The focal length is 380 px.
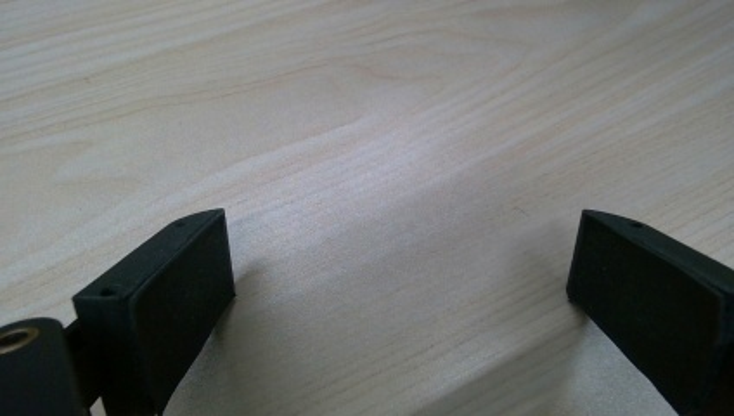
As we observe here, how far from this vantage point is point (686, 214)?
0.395ft

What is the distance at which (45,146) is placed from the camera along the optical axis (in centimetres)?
12.9

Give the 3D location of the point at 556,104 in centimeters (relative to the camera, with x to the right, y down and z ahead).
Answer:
(7.2, -4.0, 14.3)

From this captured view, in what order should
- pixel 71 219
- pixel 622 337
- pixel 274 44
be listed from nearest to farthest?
pixel 622 337 → pixel 71 219 → pixel 274 44

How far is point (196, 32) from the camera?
161 mm

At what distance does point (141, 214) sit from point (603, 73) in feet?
0.588

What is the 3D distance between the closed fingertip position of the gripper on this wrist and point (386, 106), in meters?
0.053

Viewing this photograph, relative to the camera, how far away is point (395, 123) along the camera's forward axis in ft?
0.450

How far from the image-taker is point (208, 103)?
14.0cm

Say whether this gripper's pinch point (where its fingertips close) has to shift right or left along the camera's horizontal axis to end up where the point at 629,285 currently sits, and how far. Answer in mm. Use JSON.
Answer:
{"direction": "right", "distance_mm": 41}

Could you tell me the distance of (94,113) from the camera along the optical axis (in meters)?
0.136

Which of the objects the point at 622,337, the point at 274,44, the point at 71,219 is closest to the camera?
the point at 622,337

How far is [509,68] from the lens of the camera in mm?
152

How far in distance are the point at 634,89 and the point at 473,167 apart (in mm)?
80

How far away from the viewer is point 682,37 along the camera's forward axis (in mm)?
162

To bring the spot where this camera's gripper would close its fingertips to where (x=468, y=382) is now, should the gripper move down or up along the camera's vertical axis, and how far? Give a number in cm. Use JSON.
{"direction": "down", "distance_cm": 3.7}

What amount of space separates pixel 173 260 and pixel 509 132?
11.6cm

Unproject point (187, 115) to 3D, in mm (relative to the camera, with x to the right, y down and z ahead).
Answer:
(-65, -34, 137)

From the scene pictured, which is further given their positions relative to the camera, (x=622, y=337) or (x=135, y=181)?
(x=135, y=181)

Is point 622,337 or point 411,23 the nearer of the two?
point 622,337

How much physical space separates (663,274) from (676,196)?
8.0 centimetres

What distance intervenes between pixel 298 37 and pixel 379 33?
3.5 centimetres

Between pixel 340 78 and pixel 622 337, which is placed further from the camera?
pixel 340 78

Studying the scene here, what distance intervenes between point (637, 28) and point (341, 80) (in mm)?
134

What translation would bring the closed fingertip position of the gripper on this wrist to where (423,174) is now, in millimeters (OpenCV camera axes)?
(9, -19, 13)

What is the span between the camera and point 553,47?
15.8 centimetres

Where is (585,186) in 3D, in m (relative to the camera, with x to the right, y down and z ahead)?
(0.073, -0.007, 0.125)
